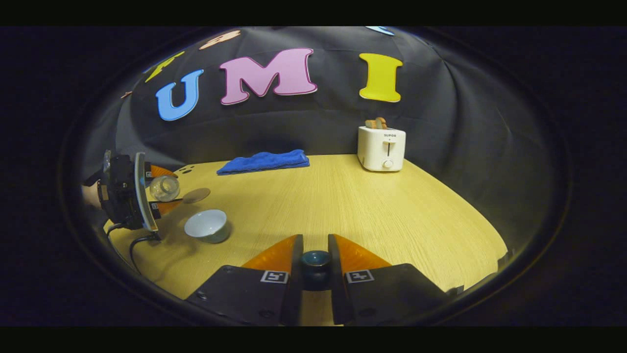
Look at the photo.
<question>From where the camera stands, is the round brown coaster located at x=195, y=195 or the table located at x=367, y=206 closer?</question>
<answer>table</answer>
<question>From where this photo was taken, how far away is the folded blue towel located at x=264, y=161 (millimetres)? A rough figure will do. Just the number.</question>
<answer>565</answer>
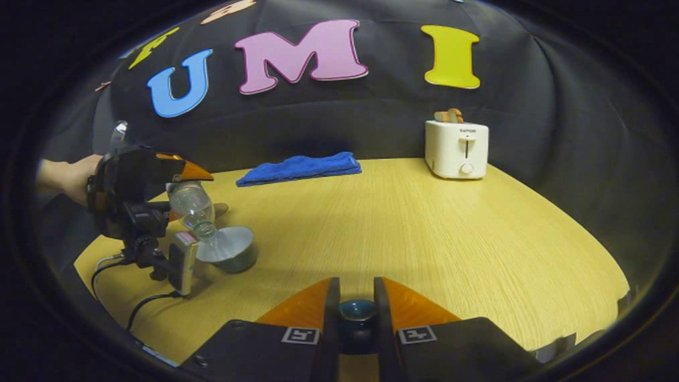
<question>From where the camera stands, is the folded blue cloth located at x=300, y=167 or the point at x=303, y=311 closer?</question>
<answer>point at x=303, y=311</answer>
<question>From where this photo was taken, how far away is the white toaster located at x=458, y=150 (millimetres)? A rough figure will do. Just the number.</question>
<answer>415</answer>
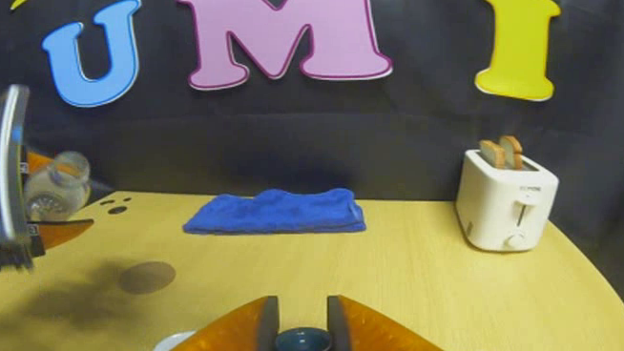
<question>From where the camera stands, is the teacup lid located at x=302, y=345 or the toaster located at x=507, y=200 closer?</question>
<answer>teacup lid</answer>
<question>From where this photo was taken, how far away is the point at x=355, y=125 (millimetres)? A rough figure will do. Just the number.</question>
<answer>552</answer>
